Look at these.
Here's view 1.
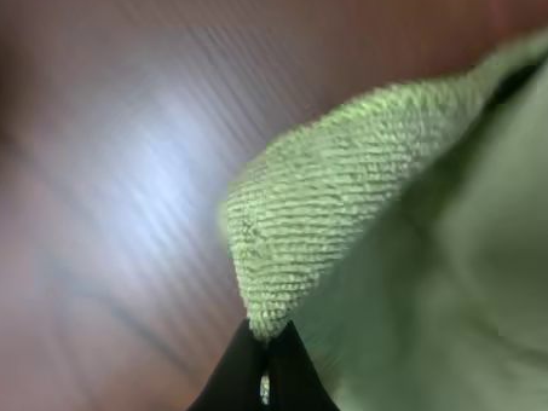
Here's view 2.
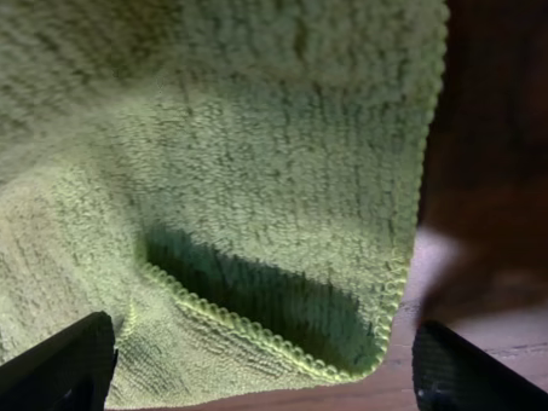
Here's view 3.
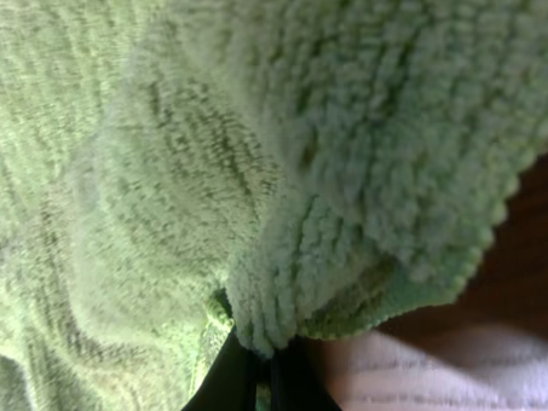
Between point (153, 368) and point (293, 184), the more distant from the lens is point (153, 368).
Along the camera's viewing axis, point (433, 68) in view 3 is 2.6 inches out.
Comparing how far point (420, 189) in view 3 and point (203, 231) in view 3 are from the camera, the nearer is point (420, 189) in view 3.
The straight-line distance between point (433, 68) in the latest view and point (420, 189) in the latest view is 0.8 inches.
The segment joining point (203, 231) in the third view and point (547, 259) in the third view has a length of 2.9 inches.
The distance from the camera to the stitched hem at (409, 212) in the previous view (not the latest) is 3.2 inches.
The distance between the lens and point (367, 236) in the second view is 3.4 inches.
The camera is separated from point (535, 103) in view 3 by 2.4 inches.
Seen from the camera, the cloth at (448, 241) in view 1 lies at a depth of 6.3 inches.
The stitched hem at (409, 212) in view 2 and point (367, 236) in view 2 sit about 0.4 inches from each other.
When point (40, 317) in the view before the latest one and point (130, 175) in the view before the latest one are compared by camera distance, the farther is point (40, 317) in the view before the latest one.
